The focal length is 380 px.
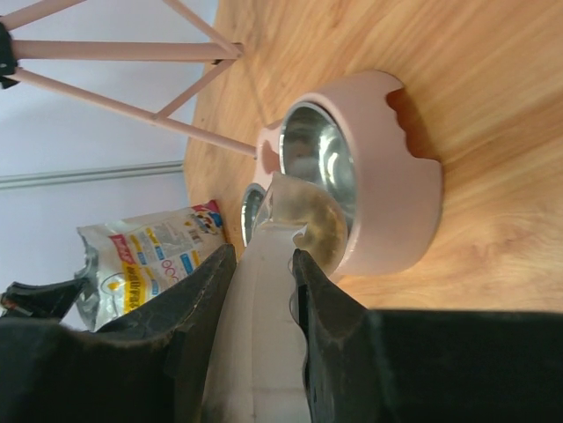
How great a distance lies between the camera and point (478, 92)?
208mm

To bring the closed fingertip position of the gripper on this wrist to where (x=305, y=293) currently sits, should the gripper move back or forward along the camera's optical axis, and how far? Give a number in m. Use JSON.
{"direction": "back", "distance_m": 0.049}

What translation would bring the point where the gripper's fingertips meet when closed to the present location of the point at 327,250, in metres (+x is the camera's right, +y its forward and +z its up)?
(0.029, 0.033, -0.002)

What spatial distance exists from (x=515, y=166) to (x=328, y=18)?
217 millimetres

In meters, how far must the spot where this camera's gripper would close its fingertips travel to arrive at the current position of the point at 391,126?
0.14

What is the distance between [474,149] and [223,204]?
0.61 metres

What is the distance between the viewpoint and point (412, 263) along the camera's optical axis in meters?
0.27

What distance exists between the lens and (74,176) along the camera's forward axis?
1.12 metres

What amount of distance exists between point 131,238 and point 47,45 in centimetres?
36.9

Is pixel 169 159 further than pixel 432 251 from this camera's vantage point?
Yes

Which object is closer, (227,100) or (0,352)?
(0,352)

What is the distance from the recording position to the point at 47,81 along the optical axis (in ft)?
1.31

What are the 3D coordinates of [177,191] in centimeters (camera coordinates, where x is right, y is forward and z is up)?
(-34.1, 122.9, 6.5)

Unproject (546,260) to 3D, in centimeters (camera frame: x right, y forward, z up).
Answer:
(13.2, 18.7, -2.4)

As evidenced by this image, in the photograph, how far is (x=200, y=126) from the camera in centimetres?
88.1

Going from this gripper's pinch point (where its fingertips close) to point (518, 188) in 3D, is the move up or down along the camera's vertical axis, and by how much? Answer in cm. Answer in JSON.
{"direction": "up", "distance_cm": 2.9}

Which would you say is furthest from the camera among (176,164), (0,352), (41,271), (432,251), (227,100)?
(176,164)

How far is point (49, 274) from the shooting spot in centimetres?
102.6

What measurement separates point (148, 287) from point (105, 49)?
38.6cm

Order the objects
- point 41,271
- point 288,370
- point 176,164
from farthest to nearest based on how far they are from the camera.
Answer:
point 176,164 > point 41,271 > point 288,370

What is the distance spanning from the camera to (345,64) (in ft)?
1.05

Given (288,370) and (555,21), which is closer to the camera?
(288,370)

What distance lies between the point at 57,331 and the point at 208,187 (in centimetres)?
87.1

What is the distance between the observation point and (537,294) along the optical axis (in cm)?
19.4

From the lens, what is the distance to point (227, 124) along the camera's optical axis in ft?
2.21

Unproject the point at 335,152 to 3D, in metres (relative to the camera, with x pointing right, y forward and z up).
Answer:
(0.047, 0.326, 0.051)

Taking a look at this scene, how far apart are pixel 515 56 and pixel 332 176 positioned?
0.17 m
